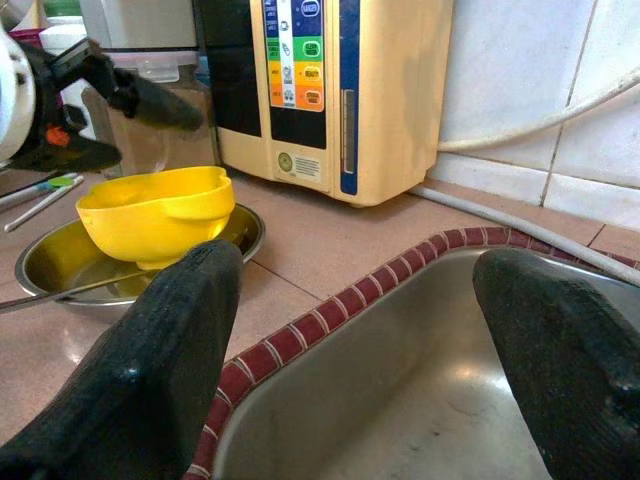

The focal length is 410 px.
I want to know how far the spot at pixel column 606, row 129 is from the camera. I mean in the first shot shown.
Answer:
around 0.345 metres
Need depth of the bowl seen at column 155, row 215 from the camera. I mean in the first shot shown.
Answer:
around 0.250 metres
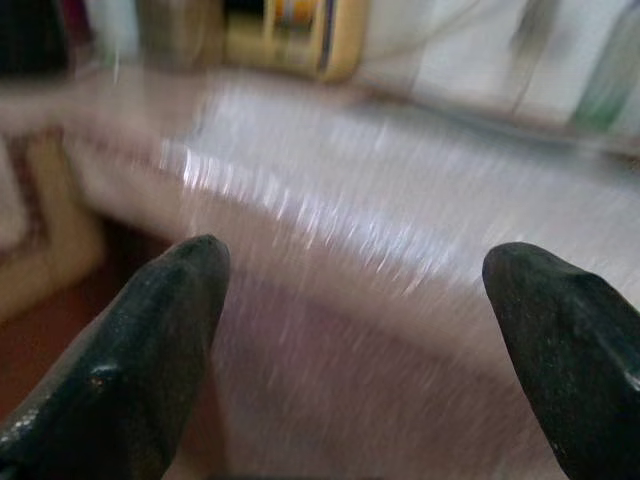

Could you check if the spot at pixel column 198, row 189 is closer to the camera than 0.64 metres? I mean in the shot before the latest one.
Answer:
yes
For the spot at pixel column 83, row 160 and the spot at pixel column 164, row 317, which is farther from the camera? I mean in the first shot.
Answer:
the spot at pixel column 83, row 160
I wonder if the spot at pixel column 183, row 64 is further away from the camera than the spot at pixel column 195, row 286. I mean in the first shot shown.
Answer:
yes
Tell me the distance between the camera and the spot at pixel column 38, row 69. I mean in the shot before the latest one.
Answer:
around 0.202 metres
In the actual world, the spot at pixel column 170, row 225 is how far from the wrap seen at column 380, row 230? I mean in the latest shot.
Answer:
around 0.230 metres
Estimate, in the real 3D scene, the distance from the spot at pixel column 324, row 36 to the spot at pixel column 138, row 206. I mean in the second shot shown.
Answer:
around 0.421 metres
